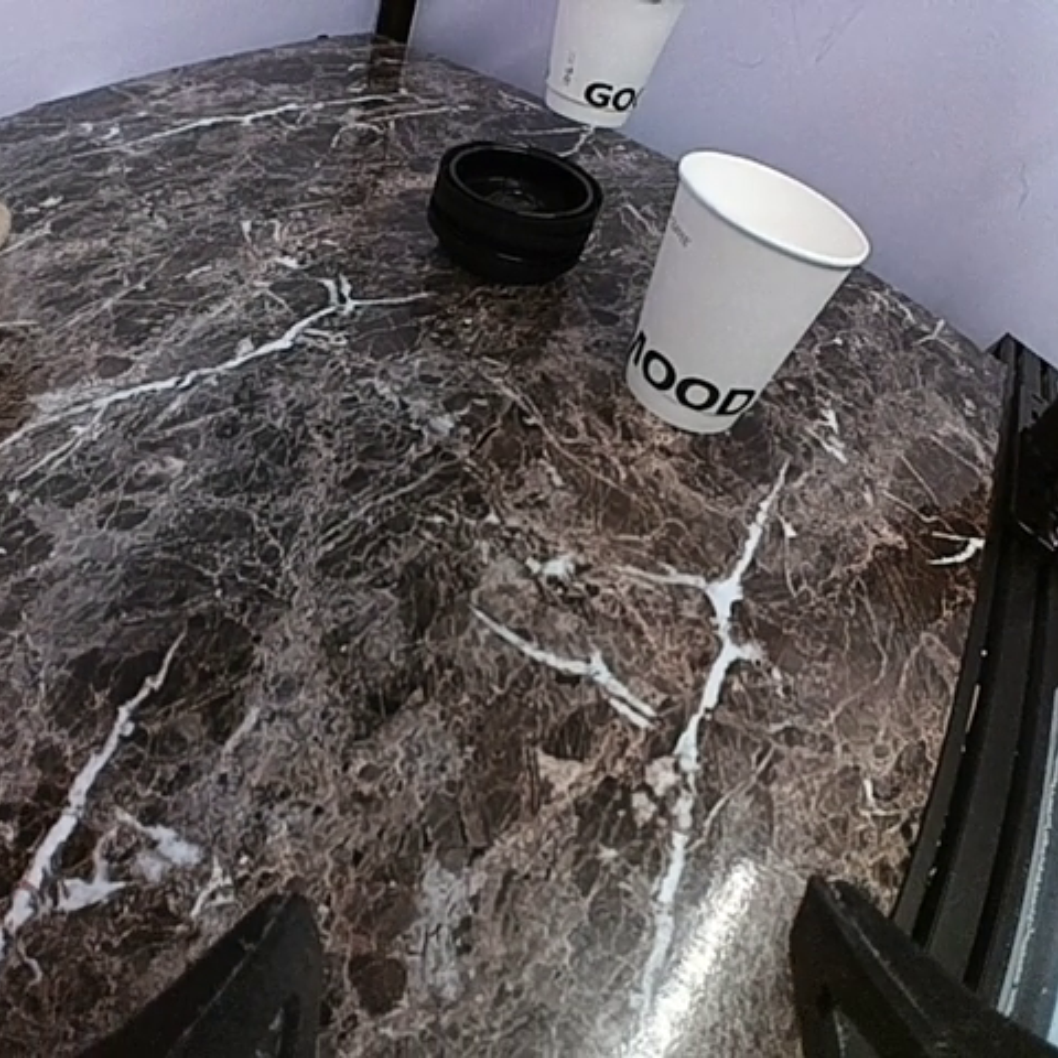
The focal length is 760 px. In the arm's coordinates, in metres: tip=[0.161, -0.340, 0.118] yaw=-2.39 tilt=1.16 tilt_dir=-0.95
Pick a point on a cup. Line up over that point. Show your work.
Cup: at (759, 252)
Going straight down, the gripper lands at: (443, 1004)
Error right in the picture ~ 0.085 m
Error up in the picture ~ 0.233 m
Picture right, in the arm's axes = (cos(yaw), sin(yaw)) = (cos(-2.39), sin(-2.39)) = (-0.731, -0.683)
Picture up, in the arm's axes = (-sin(yaw), cos(yaw)) = (0.683, -0.731)
Move = error right * picture right + error up * picture up = 0.085 * (-0.731, -0.683) + 0.233 * (0.683, -0.731) = (0.097, -0.228) m
New position = tip + move = (0.161, -0.340) + (0.097, -0.228) = (0.258, -0.568) m
Distance to move = sqrt(0.097**2 + (-0.228)**2) = 0.248 m
Lined up to begin with (within 0.02 m)? 0.248 >= 0.02, so no
